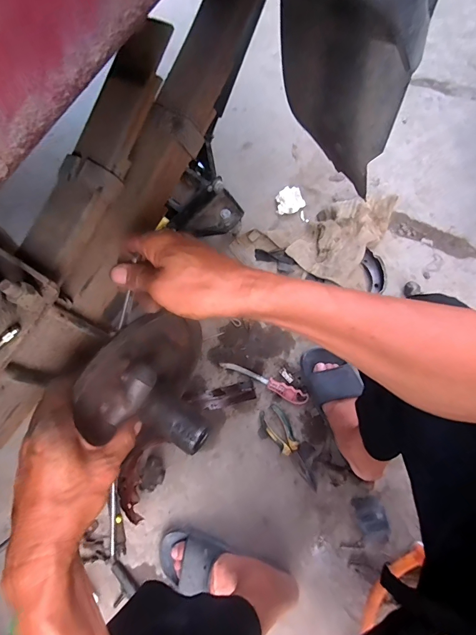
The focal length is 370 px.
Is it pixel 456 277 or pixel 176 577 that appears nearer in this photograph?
pixel 176 577

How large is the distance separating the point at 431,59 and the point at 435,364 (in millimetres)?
1244

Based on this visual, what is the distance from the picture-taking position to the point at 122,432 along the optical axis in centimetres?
35.9

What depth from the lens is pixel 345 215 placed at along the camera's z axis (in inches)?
35.41

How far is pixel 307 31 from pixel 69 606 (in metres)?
0.540

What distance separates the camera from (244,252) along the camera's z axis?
3.085ft

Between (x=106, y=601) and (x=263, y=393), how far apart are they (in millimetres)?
532

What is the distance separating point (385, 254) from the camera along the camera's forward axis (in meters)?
0.923

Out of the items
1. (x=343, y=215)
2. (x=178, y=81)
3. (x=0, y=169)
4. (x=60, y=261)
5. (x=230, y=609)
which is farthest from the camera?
(x=343, y=215)

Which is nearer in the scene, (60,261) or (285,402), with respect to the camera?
(60,261)

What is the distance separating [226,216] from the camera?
876 mm

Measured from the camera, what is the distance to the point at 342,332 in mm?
297

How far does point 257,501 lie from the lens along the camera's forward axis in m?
0.769

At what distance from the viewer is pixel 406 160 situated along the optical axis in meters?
1.015

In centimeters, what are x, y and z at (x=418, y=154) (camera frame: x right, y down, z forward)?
(50.2, -45.5, 101.9)

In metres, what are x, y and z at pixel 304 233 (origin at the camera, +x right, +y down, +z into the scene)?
(0.170, -0.214, 0.935)

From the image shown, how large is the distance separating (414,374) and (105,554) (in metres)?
0.778

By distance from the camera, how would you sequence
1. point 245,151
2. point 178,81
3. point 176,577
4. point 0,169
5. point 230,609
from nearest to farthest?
point 0,169, point 178,81, point 230,609, point 176,577, point 245,151

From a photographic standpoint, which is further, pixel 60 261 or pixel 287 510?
pixel 287 510

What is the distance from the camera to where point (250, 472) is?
77.5cm

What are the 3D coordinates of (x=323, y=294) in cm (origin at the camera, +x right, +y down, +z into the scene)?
(6.8, -1.8, 29.2)

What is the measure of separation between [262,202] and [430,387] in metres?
0.786

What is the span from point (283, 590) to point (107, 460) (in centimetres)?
49.9
